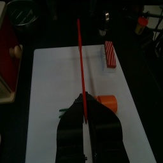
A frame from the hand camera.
Calculate the distance from the white cutting board at column 56, row 76 to the surface at column 96, row 61. [cm] Tell me briefly.
=> Close to 13.0 centimeters.
Could you estimate how far the white cutting board at column 56, row 76 is from the camera (cm)? Tell me briefly.
=> Its depth is about 28.4 centimeters.
What's the distance to the surface at column 14, row 126 from the camera position (cm)? Tell me briefly.
=> The surface at column 14, row 126 sits about 22.1 centimeters away.
Not the pixel distance, the real one: how far is the surface at column 125, row 108 from the surface at column 154, row 88 (cm)? Tell me briefly.
=> I'd say 11.9 centimeters.
Find which of the surface at column 96, row 61 and the surface at column 133, row 102 lies farther from the camera. Tell me briefly.
=> The surface at column 96, row 61 lies farther out.
What is the distance between the camera and the surface at column 125, row 108 (cm)? Tell me briefly.
=> 26.6 centimeters.
